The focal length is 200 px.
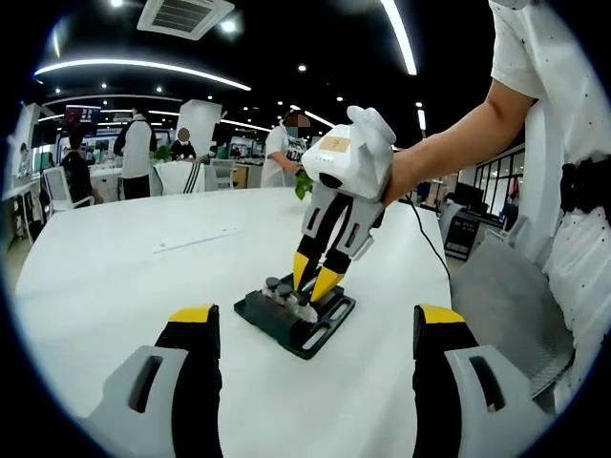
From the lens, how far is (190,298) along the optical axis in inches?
10.43

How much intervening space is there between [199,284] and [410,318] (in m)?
0.377

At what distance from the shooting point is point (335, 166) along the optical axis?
0.524 feet

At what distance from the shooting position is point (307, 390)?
16.1 centimetres

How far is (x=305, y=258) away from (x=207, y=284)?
208mm

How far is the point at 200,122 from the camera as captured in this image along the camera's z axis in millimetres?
4432

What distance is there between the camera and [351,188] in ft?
0.596

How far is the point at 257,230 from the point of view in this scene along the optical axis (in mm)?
607

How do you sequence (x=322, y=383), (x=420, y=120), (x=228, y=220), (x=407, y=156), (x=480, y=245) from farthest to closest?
(x=420, y=120) → (x=228, y=220) → (x=480, y=245) → (x=407, y=156) → (x=322, y=383)

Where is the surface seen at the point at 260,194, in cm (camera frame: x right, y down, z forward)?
(-32.7, -17.2, 121.4)

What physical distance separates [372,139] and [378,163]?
0.028 meters

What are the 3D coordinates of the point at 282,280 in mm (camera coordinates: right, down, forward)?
(-57, 108, 360)

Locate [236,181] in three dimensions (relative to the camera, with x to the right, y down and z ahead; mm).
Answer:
(-1824, -954, 4500)

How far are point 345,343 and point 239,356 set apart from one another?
5.53 inches

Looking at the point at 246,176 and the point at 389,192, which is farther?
the point at 246,176

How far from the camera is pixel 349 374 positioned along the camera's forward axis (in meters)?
0.187

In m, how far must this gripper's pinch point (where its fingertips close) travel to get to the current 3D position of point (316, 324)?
0.171

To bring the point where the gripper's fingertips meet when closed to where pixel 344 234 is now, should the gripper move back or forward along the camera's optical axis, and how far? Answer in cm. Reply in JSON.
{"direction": "forward", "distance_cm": 9.5}

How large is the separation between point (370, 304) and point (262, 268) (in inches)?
8.96

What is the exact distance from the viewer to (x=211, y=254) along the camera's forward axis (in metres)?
0.417

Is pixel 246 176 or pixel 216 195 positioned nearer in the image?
pixel 216 195

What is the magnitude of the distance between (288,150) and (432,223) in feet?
4.366

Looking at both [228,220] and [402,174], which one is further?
[228,220]

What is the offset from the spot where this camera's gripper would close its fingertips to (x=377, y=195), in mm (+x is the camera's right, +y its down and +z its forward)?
(60, -85, 75)

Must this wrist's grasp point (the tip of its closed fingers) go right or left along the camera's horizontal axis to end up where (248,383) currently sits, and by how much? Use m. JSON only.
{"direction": "left", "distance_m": 0.073}

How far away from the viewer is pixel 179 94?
3.741 meters

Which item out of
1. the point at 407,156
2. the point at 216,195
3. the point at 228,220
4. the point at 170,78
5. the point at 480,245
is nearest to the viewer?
the point at 407,156
